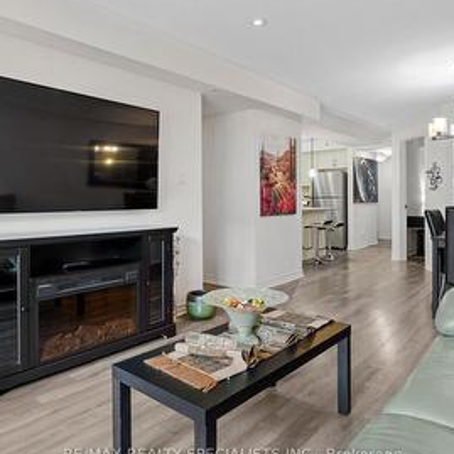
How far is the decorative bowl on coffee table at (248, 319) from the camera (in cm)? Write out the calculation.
Edges: (204, 298), (288, 298)
Physical span ≈ 39.4 cm
Apparent span = 288 − 204 = 84 px
Focal length ≈ 400 px
Depth = focal length × physical span / apparent span = 400 × 39.4 / 84 = 187.6 cm
